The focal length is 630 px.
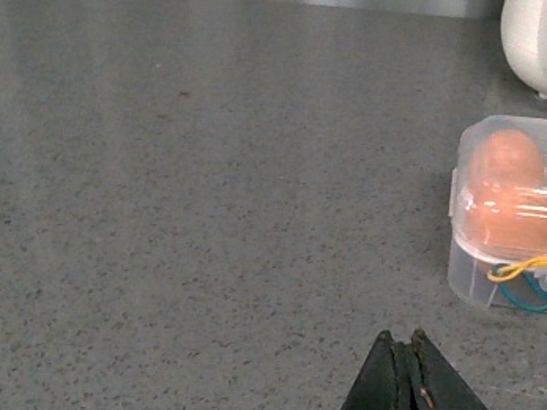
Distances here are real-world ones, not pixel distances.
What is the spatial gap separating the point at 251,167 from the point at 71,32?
0.34m

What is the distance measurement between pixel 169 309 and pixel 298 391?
8.1 centimetres

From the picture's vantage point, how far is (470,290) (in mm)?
305

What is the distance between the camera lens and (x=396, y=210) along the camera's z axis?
1.250 feet

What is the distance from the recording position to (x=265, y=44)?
0.64 metres

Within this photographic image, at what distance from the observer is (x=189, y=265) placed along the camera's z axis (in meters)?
0.34

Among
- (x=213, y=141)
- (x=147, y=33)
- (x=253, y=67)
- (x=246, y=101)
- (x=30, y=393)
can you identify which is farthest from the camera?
(x=147, y=33)

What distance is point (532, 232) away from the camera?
0.28 m

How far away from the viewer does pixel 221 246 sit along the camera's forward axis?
0.35 meters

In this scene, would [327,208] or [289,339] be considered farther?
[327,208]

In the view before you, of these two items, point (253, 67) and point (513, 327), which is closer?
point (513, 327)

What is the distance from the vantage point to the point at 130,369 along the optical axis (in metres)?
0.28

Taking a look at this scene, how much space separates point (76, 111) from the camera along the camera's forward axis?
1.651ft

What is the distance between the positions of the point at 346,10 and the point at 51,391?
0.59m

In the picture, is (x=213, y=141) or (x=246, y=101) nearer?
(x=213, y=141)

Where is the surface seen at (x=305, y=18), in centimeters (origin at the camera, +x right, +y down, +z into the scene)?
(3.6, -21.0, 71.5)

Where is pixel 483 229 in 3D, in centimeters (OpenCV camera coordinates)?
(9.9, 1.2, 28.9)

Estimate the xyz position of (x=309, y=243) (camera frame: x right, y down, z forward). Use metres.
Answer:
(0.021, 0.022, 0.354)

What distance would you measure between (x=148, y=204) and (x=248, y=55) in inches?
10.44

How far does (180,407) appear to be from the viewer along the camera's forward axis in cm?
26.1

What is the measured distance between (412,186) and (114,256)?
189mm

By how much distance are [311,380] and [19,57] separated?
18.23 inches

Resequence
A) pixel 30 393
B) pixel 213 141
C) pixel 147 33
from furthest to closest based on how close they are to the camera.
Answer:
pixel 147 33, pixel 213 141, pixel 30 393
